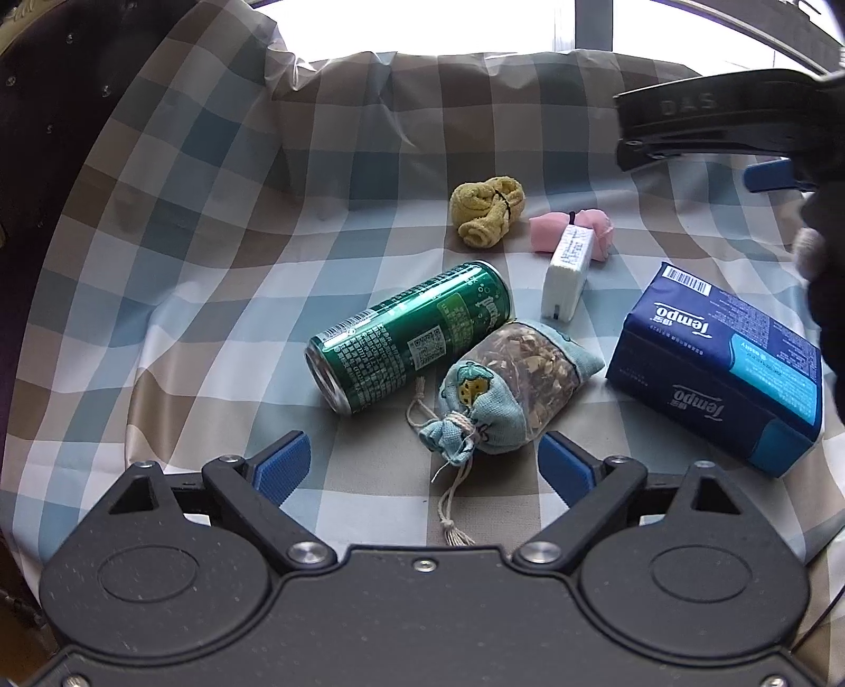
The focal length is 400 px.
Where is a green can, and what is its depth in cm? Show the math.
Pixel: (410, 339)
Opposite edges: (392, 297), (428, 367)
Apparent size = √((428 - 392)² + (367 - 297)²) = 79 px
Real size ≈ 5.2 cm
Depth = focal length · real size / apparent size = 400 · 5.2 / 79 = 26.3 cm
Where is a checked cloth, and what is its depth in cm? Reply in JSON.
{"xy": [212, 265], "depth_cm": 42.4}
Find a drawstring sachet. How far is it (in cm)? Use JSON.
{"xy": [507, 391], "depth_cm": 21.1}
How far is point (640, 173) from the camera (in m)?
0.449
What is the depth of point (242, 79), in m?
0.390
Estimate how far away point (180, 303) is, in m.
0.371
